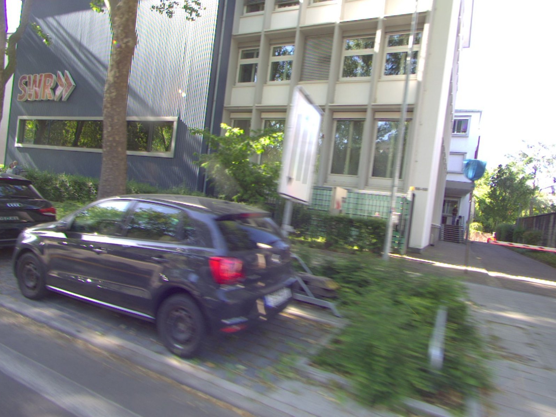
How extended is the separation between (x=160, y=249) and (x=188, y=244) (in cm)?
31

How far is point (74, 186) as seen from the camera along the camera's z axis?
51.9 feet

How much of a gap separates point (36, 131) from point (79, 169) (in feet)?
15.9

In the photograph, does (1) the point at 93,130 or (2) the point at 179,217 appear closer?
(2) the point at 179,217

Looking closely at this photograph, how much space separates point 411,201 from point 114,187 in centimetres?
948

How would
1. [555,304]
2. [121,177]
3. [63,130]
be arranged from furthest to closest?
[63,130] → [121,177] → [555,304]

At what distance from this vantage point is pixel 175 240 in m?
3.45

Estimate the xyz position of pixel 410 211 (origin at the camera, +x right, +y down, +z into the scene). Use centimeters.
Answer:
(475, 10, 1207)

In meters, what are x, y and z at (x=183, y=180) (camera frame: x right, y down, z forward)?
(-4.48, -1.29, 16.65)

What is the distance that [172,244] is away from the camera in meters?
3.45

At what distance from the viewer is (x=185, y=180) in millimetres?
16597

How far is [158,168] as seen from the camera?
17.5 meters

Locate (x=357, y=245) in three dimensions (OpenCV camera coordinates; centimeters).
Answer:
(238, 108, 1013)

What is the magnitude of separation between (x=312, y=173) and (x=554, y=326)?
468 centimetres

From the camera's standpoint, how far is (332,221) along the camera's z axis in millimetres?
10229

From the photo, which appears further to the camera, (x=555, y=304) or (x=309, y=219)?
(x=309, y=219)

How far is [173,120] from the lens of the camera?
1706 centimetres

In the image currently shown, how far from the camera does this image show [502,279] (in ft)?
32.0

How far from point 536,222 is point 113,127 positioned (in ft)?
101

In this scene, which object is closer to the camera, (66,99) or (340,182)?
(340,182)

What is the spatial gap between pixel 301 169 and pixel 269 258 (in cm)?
245

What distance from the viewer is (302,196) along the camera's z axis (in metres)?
5.89

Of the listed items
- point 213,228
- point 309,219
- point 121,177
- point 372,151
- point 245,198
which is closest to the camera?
point 213,228
